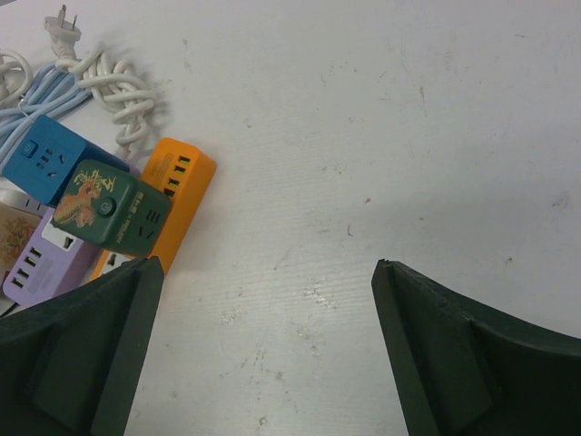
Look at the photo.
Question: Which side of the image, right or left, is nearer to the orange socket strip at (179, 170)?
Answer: left

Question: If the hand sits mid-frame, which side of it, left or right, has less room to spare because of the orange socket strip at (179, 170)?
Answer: left

